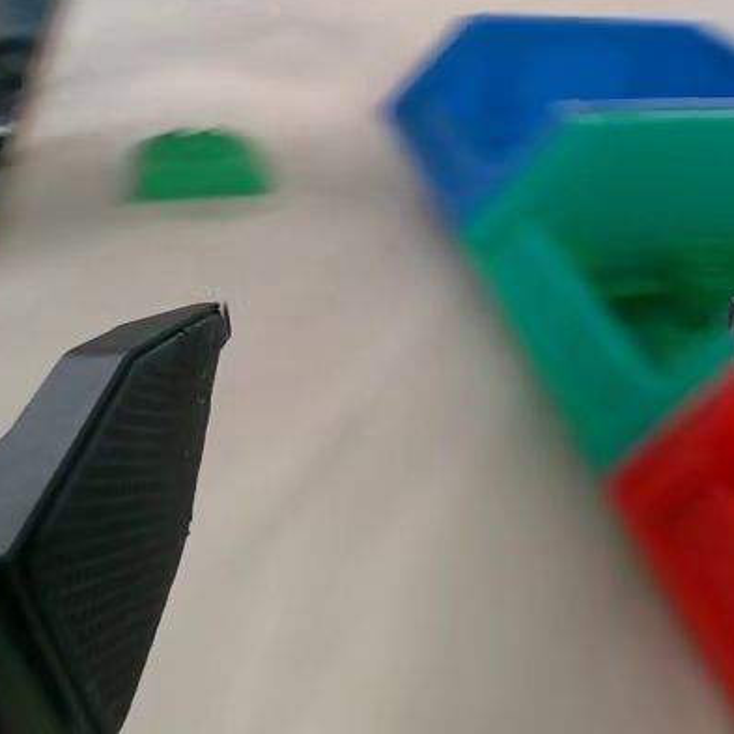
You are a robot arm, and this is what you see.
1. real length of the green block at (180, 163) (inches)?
About 2.1 in.
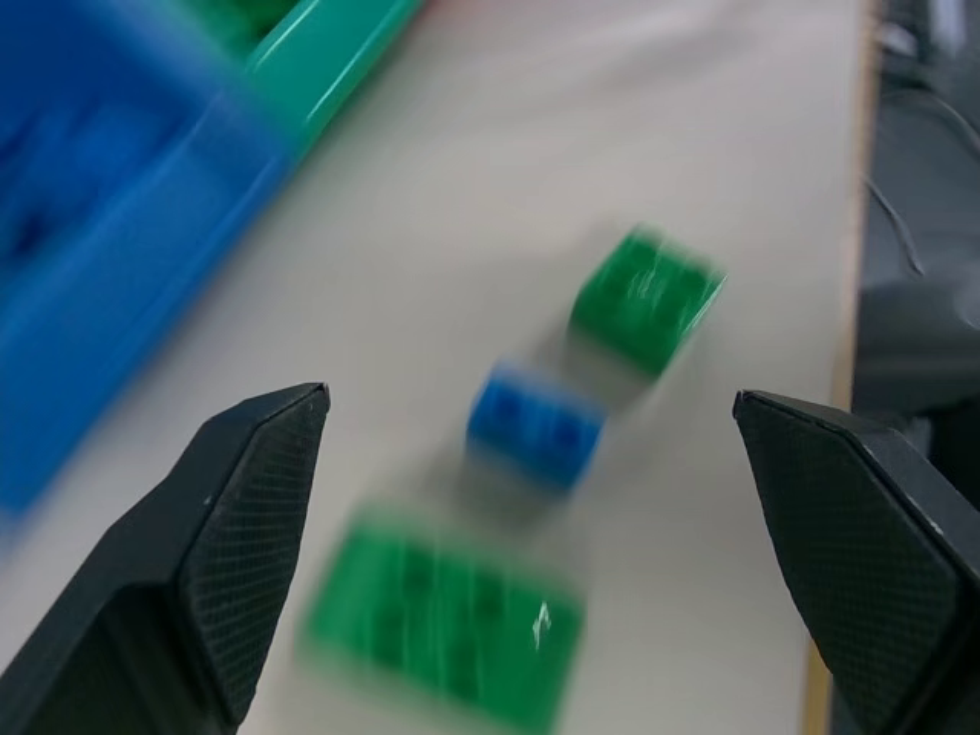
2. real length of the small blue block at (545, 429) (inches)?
About 1.3 in.
